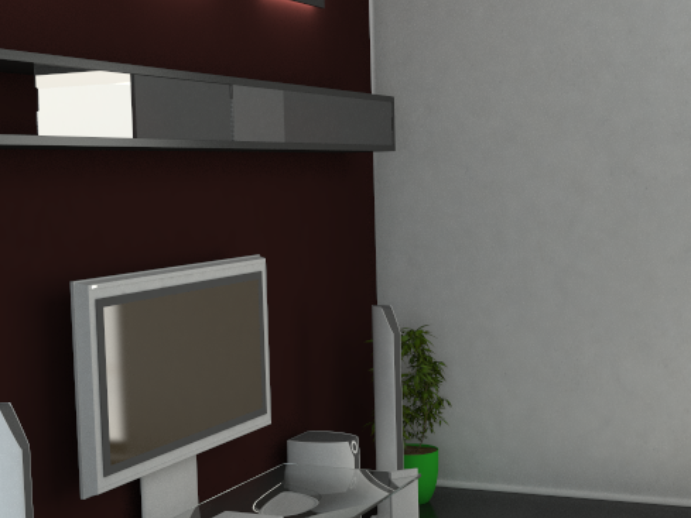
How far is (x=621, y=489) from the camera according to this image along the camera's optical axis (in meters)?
6.99

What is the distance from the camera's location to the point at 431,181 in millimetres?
7324

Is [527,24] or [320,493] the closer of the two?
[320,493]

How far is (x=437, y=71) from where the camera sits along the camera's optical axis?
726 centimetres

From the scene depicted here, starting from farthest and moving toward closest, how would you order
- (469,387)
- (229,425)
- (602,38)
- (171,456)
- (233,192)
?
(469,387), (602,38), (233,192), (229,425), (171,456)

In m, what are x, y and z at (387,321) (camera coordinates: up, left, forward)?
(-0.32, -0.22, 6.51)

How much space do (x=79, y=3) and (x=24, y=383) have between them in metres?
1.47

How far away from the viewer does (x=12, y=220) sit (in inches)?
175

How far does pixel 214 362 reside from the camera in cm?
537

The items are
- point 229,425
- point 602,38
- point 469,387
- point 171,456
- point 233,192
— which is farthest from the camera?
point 469,387

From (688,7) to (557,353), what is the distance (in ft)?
6.58

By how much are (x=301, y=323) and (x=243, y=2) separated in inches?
66.6

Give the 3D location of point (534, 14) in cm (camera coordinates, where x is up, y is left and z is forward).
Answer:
(136, -105, 701)

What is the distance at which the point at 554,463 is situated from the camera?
281 inches

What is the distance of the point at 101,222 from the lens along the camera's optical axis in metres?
4.95

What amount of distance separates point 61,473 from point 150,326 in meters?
0.66

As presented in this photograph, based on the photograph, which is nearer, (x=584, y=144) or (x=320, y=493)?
(x=320, y=493)

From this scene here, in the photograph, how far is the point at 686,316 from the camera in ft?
22.3

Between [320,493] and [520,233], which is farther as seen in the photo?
[520,233]

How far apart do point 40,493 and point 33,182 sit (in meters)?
1.14

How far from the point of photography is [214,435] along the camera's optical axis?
212 inches

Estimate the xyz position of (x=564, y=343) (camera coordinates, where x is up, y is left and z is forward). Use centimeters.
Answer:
(-48, -123, 707)

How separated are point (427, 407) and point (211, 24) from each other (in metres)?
2.81
